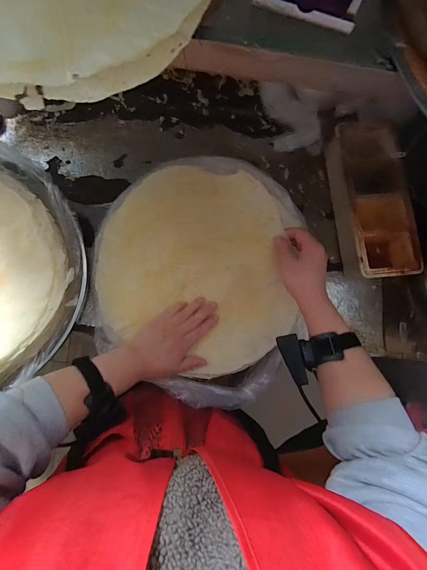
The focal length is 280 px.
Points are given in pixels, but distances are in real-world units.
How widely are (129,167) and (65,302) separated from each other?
30.1 centimetres

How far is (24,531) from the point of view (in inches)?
6.96

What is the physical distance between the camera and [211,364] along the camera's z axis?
0.47 m

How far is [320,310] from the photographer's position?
0.40 m

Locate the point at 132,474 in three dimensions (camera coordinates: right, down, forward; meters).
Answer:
(-0.065, 0.148, 0.217)

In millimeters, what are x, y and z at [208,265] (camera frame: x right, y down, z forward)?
(-11, -34, 494)

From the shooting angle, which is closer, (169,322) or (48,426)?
(48,426)

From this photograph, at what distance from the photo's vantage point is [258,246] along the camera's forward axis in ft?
1.60

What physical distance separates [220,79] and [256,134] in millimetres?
138

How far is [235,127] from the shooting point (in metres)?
0.62

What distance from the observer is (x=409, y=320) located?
0.60 m

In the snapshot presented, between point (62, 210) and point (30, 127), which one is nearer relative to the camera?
point (62, 210)

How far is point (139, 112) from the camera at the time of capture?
1.906ft

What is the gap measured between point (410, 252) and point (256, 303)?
1.029ft

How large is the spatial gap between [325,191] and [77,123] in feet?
1.73

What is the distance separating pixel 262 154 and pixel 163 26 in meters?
0.40

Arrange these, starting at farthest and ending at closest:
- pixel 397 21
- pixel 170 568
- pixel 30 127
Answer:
pixel 30 127 → pixel 397 21 → pixel 170 568

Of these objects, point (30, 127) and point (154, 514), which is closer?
point (154, 514)

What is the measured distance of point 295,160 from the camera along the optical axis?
0.61 metres

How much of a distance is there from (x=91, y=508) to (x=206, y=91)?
0.71 m

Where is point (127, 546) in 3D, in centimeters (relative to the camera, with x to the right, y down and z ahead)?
(-5.3, 16.0, 16.8)

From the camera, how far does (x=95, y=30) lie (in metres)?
0.22

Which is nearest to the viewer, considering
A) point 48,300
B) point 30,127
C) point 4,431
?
point 4,431
